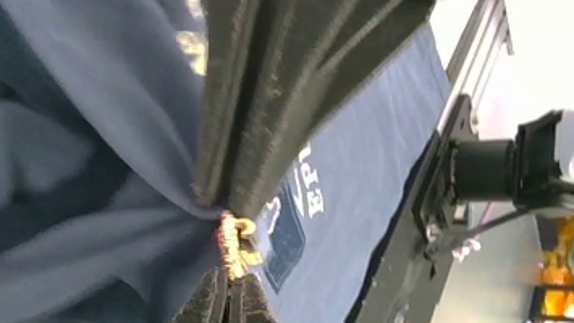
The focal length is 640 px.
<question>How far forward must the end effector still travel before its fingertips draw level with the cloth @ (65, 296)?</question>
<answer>7mm.</answer>
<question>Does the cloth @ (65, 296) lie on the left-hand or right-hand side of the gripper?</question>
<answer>Left.</answer>
